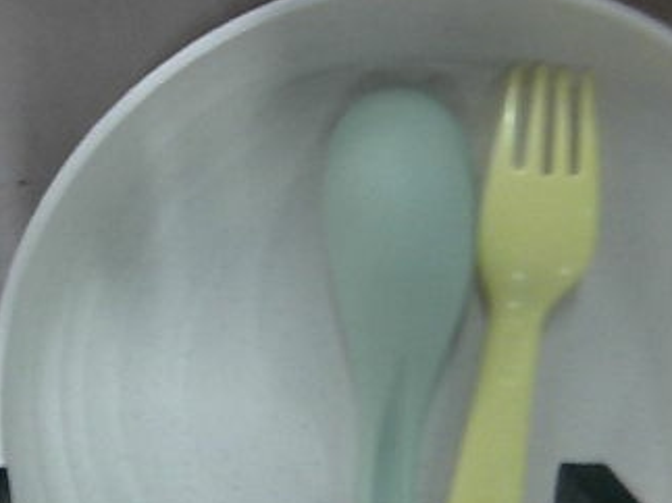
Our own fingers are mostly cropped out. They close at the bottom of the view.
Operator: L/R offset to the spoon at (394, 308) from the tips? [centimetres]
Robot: From here, 2.9cm to the right.
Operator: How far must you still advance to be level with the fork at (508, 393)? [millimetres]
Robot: Around 72mm forward.
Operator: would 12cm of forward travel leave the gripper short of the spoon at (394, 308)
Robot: no
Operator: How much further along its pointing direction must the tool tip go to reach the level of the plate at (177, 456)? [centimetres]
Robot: Approximately 8.0cm.
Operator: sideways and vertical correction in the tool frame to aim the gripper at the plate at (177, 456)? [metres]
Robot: Go 0.022m to the left and 0.027m down.
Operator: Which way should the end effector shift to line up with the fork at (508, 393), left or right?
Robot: Right for the fork at (508, 393).
